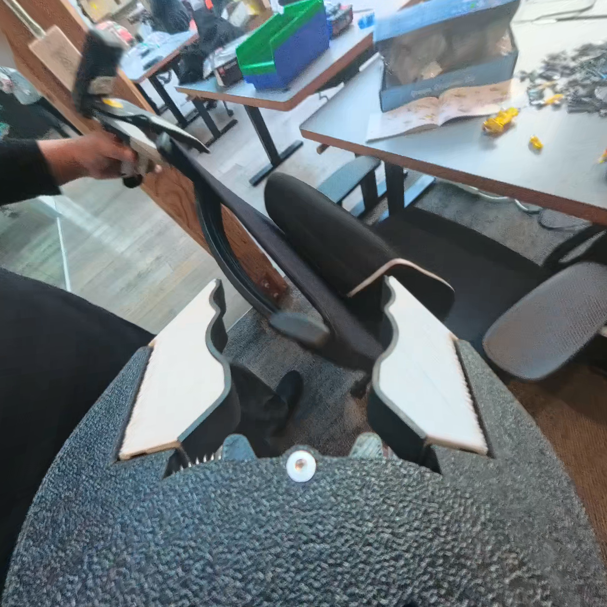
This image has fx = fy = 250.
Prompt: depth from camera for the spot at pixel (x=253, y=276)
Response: 49.4 in

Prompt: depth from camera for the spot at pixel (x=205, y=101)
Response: 127.4 in

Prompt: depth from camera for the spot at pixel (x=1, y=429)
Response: 7.9 in

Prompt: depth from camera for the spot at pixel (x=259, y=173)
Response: 83.3 in

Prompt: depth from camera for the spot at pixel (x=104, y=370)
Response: 11.5 in

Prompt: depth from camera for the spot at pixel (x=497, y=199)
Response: 49.5 in

